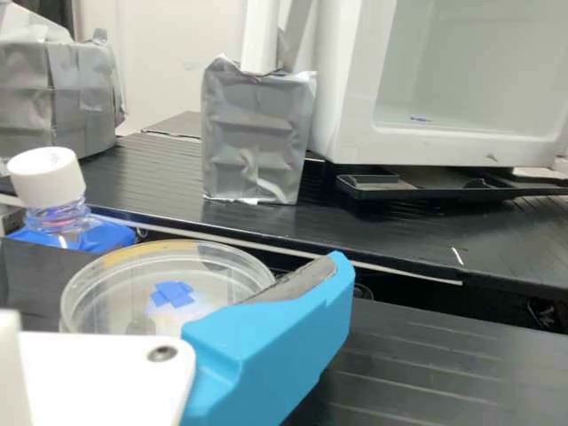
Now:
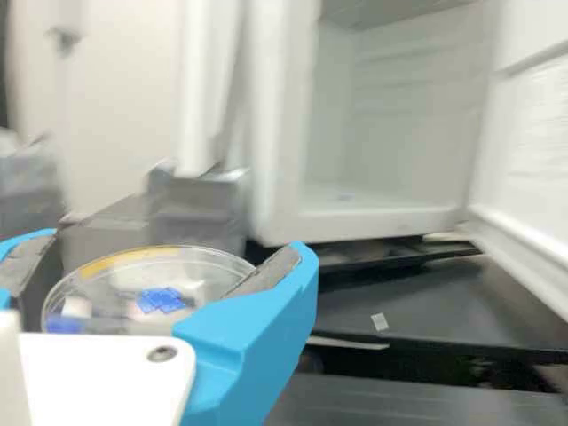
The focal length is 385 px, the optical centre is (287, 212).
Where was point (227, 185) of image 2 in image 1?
[293, 88]
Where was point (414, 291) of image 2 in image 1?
[496, 228]
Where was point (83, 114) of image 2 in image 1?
[143, 21]
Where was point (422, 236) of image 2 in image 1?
[512, 168]
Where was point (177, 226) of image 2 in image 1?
[235, 133]
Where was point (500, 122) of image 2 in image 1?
out of view
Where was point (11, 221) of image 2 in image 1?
[69, 117]
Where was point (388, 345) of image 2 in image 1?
[460, 282]
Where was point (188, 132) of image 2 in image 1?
[252, 20]
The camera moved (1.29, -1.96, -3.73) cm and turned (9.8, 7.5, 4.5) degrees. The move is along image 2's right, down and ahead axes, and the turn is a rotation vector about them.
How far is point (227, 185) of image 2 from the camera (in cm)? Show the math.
Match in image 1: (293, 88)
Lens distortion: small
With the camera's turn undone = (293, 88) rotated by (-9.8, -7.5, -4.5) degrees = (236, 159)
Shift in y = 159 - 185 = -26 px
Pixels from centre = 159 - 212 = -53 px
Depth = (focal length * move down - pixels from centre * move ahead) / shift = (385 * (-1.96) - (-53) * (-3.73)) / (-26) = (-754.6 - 197.69) / (-26) = -952.29 / (-26) = 36.6 cm
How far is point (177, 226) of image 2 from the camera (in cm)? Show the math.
Match in image 1: (235, 133)
Lens distortion: small
With the camera's turn undone = (235, 133) rotated by (-9.8, -7.5, -4.5) degrees = (180, 205)
Shift in y = 205 - 226 = -21 px
Pixels from centre = 205 - 212 = -7 px
Depth = (focal length * move down - pixels from centre * move ahead) / shift = (385 * (-1.96) - (-7) * (-3.73)) / (-21) = (-754.6 - 26.11) / (-21) = -780.71 / (-21) = 37.2 cm
